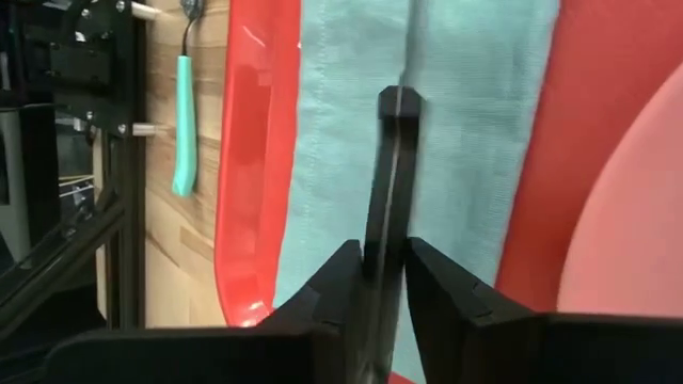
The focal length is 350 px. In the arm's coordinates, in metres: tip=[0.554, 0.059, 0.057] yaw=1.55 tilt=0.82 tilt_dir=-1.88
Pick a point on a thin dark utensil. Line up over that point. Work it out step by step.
Thin dark utensil: pixel (394, 181)
Going straight down, the gripper lands at: (448, 229)
Offset right in the image ≈ 0.009 m, after correcting for the viewing angle (in raw pixels, the point is left of the landing spot)
Offset up in the image ≈ 0.023 m
Image right, in the arm's axes = (cos(yaw), sin(yaw)) = (cos(1.55), sin(1.55)) = (0.021, 1.000)
Image up, in the arm's axes = (-sin(yaw), cos(yaw)) = (-1.000, 0.021)
Move = offset right * image right + offset up * image up = 0.009 * (0.021, 1.000) + 0.023 * (-1.000, 0.021) = (-0.023, 0.009) m
New position = tip + move = (0.554, 0.059) + (-0.023, 0.009) = (0.531, 0.068) m
Distance to move = sqrt((-0.023)^2 + 0.009^2) = 0.025 m
Lined up before the move (within 0.02 m)? 0.025 >= 0.02, so no
